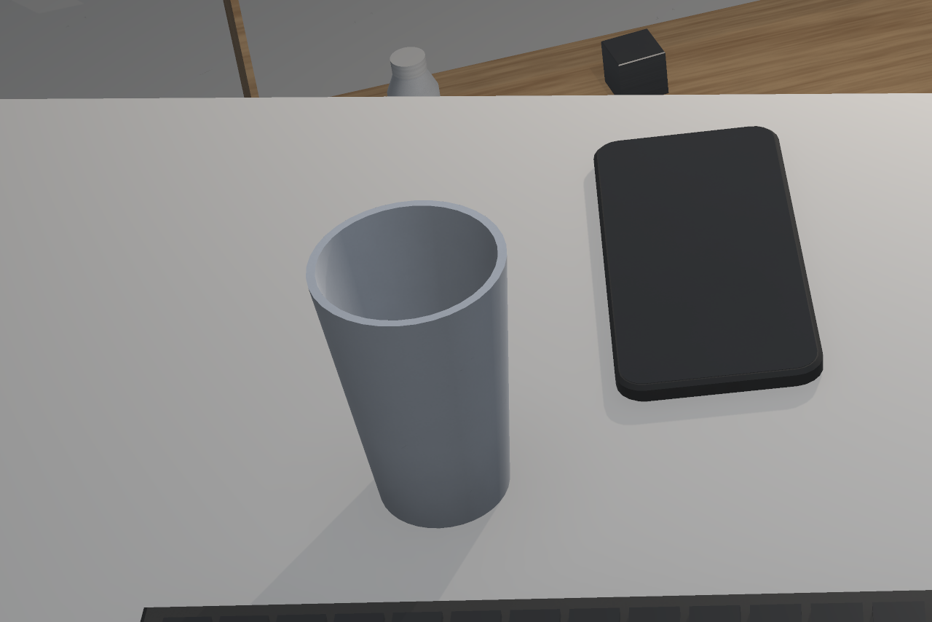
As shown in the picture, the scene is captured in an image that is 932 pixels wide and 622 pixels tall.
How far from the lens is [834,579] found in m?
0.775

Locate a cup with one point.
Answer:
[425, 365]

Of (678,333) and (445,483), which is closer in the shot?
(445,483)

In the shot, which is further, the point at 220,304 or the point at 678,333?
the point at 220,304

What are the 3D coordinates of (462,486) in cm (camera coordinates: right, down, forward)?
(-0.1, 5.9, 80.3)

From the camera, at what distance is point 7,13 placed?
2.362 m

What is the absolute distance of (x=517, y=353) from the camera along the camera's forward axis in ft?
2.895

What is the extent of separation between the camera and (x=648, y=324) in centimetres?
87.3

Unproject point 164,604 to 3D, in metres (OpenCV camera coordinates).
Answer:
(-0.102, 0.099, 0.803)

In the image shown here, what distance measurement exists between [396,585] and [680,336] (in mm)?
148

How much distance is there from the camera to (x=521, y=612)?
2.483ft

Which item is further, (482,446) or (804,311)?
(804,311)

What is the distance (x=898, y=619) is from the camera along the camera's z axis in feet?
2.412

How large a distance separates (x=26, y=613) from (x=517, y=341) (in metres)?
0.208

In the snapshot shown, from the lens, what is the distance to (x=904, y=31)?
2132 millimetres

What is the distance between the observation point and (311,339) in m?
0.904

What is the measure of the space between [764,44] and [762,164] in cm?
122.6
